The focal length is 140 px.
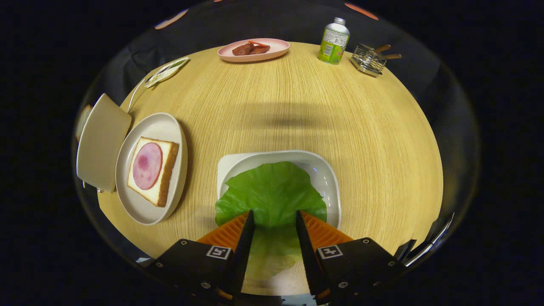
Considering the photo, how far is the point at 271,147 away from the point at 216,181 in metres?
0.087

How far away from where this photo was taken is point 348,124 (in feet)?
0.623

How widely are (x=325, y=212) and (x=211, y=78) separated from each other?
1.159 feet

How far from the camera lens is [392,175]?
0.160m

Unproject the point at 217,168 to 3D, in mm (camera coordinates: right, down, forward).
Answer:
(-75, 14, 171)

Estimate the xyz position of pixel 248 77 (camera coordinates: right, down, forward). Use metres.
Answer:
(-0.053, -0.186, 0.231)

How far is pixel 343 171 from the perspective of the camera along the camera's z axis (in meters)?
0.166

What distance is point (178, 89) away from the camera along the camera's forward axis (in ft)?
0.769

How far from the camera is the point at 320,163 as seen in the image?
164 mm

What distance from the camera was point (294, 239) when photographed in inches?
4.97

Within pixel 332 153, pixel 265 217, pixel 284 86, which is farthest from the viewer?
pixel 284 86

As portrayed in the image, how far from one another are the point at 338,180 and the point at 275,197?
8.3 cm

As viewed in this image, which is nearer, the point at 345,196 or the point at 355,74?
the point at 345,196

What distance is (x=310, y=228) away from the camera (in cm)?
10.5

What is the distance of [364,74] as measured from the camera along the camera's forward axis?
243 mm

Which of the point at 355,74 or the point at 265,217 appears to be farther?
the point at 355,74

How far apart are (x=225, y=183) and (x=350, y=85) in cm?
30.7

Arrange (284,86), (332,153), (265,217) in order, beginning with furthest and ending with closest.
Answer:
(284,86) → (332,153) → (265,217)

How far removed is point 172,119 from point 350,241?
0.878 feet

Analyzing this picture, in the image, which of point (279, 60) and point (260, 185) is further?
point (279, 60)

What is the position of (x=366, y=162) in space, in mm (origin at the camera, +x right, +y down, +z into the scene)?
(129, 6, 169)

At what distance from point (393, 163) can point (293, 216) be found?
0.605 ft

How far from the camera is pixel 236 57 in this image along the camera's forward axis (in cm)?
22.3
